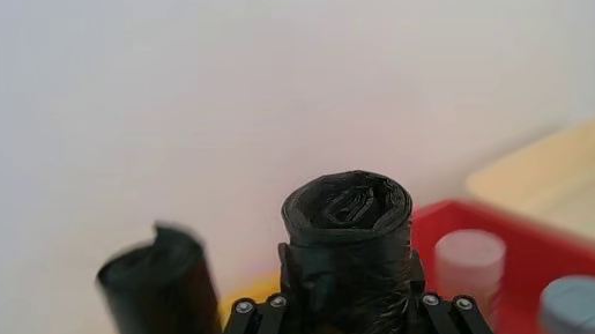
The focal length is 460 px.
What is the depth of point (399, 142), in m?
0.464
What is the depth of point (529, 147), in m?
0.551
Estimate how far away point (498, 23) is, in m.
0.491
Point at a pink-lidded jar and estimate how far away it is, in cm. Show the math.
Pixel: (469, 255)
Opposite edges: (436, 272), (500, 280)
Apparent size = √((500 - 436)² + (280 - 272)²) = 64 px
True size ≈ 4.4 cm
Distance = focal length × true size / apparent size = 460 × 4.4 / 64 = 31.6 cm
